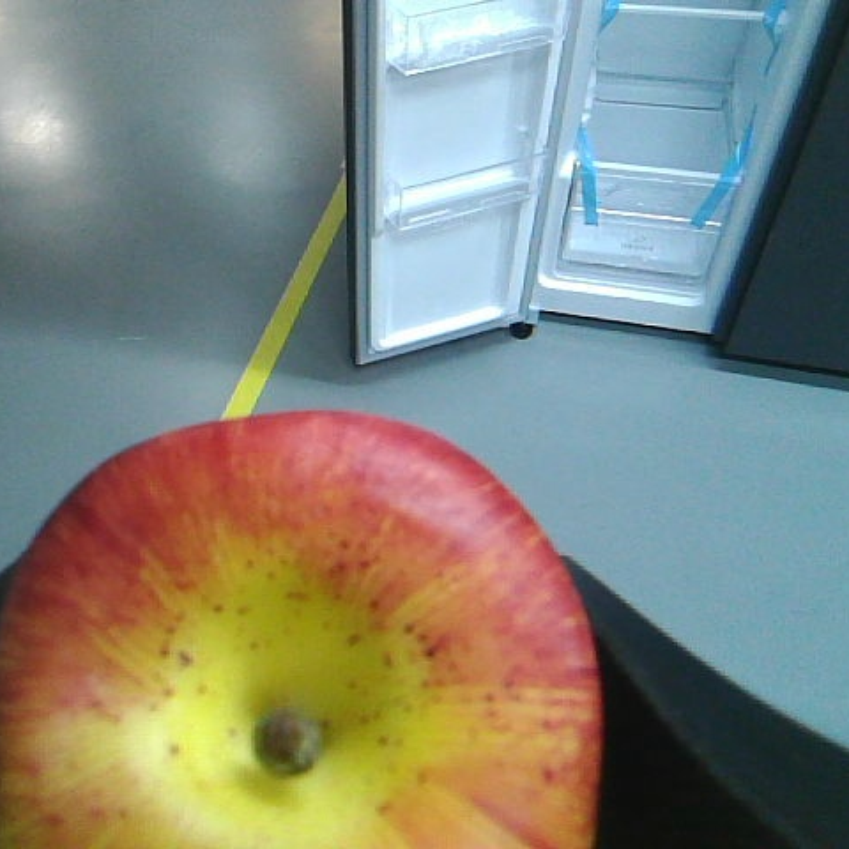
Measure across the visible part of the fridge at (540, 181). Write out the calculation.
Real size ≈ 75.4 cm
Edge pixels: (349, 181), (772, 181)
Size in the image = 772 - 349 = 423 px
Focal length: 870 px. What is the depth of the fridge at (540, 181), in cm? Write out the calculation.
Distance from the camera = focal length · real size / size in the image = 870 · 75.4 / 423 = 155.1 cm
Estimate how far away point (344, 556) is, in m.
0.089
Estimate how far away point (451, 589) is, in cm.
8.8
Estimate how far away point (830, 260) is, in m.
1.533
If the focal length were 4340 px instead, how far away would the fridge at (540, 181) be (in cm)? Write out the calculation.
Distance from the camera = focal length · real size / size in the image = 4340 · 75.4 / 423 = 773.6 cm
